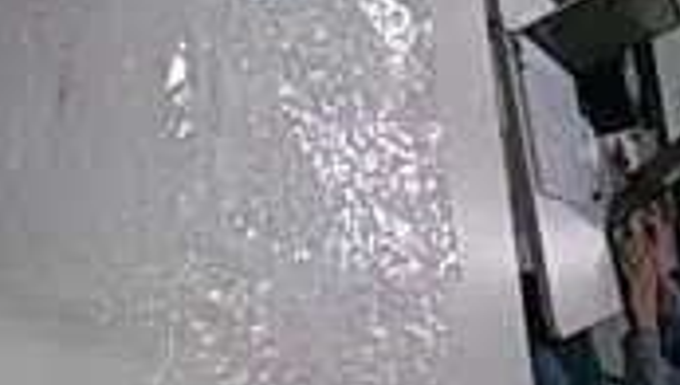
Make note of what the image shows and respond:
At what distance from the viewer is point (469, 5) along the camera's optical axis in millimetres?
650

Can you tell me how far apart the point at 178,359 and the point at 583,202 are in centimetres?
124.7

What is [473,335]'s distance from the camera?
0.529 m

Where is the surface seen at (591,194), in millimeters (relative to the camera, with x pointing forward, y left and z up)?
(1513, -460, -3)

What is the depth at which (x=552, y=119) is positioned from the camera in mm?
1320

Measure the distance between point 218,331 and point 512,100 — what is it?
95.8 centimetres

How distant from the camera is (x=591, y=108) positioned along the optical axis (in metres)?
1.620

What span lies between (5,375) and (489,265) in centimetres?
40.9

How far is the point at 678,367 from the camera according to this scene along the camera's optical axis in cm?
186.0

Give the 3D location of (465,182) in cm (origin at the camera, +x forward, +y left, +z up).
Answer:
(56.8, -8.5, 0.7)

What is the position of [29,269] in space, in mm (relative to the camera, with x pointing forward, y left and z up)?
(219, 74, -19)

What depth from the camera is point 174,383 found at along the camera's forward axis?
0.265 metres

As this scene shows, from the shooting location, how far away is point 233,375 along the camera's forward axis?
0.944ft

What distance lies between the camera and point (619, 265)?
162.0cm

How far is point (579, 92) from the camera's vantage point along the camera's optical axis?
1.609 m
